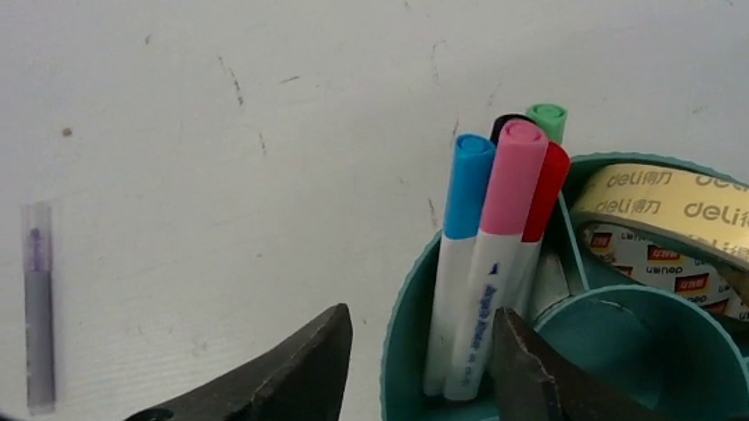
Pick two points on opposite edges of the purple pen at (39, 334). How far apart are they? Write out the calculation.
True size ≈ 12.1 cm
Edges: (36, 204), (41, 413)
Size in pixels = √((41 − 36)² + (413 − 204)²) = 209 px
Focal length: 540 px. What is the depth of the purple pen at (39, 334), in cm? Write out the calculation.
Depth = focal length × true size / size in pixels = 540 × 12.1 / 209 = 31.3 cm
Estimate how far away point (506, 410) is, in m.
0.13
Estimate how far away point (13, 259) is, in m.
0.32
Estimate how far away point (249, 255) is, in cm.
29.2
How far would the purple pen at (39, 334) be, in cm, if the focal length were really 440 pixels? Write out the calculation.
Depth = focal length × true size / size in pixels = 440 × 12.1 / 209 = 25.5 cm
